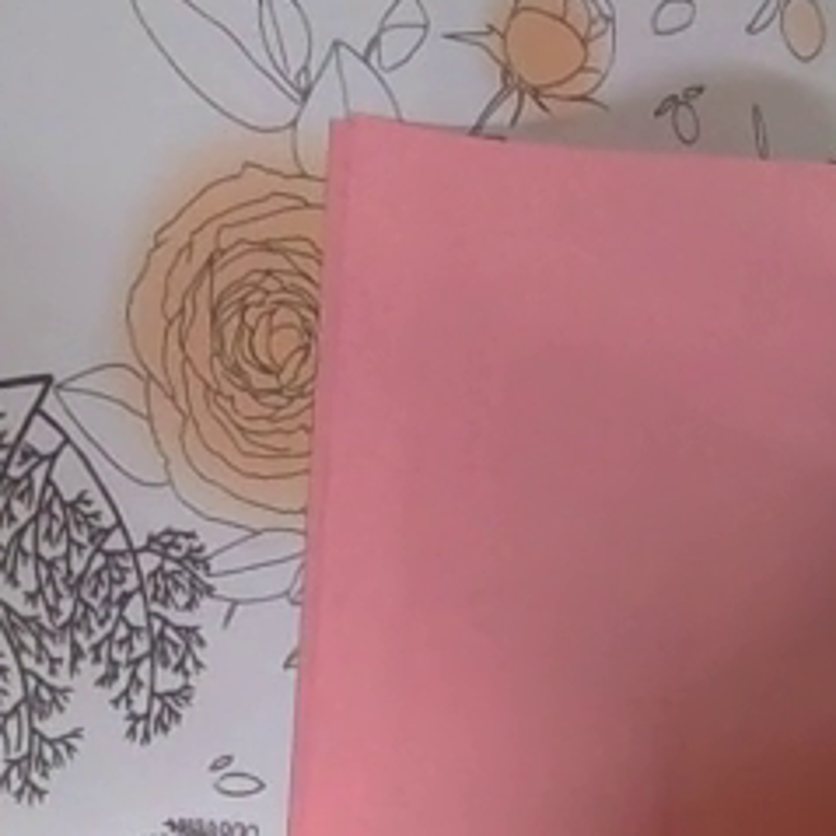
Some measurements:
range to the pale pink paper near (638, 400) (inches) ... 6.6
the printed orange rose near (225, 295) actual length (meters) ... 0.037
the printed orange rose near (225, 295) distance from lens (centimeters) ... 15.0
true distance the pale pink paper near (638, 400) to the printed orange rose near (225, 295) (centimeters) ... 5.4
